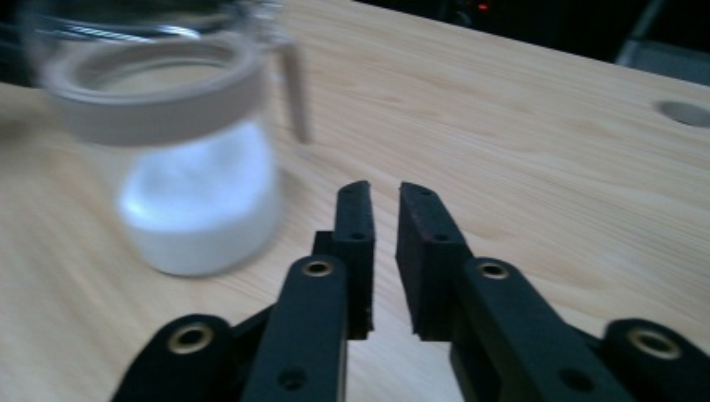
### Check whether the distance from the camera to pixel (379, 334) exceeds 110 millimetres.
Yep.

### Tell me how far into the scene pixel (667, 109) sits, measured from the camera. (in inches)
Roughly 12.7 inches from the viewpoint.

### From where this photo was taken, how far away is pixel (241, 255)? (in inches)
The depth is 7.1 inches.

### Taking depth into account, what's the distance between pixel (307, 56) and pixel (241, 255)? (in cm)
Estimated: 27.3 centimetres.

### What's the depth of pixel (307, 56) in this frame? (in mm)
Close to 385 millimetres.

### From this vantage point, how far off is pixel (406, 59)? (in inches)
It's about 15.3 inches away.

